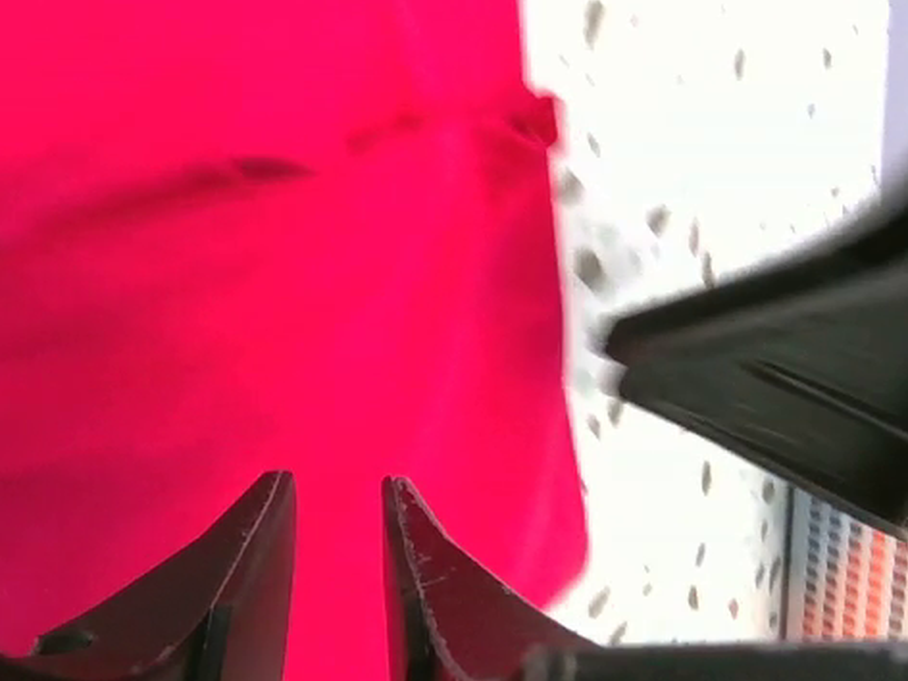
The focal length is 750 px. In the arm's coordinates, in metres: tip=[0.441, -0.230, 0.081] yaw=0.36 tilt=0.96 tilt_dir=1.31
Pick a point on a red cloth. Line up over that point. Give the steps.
Red cloth: pixel (149, 202)
Spot straight below the gripper: (189, 436)
Offset right in the picture ≈ -0.010 m
Offset up in the picture ≈ 0.058 m
Picture right, in the arm's axes = (cos(yaw), sin(yaw)) = (cos(0.36), sin(0.36)) = (0.936, 0.352)
Picture up, in the arm's axes = (-sin(yaw), cos(yaw)) = (-0.352, 0.936)
Move = offset right × picture right + offset up × picture up = -0.010 × (0.936, 0.352) + 0.058 × (-0.352, 0.936) = (-0.030, 0.051) m
Goal = tip + move = (0.441, -0.230) + (-0.030, 0.051) = (0.411, -0.179) m
Length of the move = √((-0.030)² + 0.051²) = 0.059 m
Already lined up (within 0.02 m)? 0.059 ≥ 0.02, so no
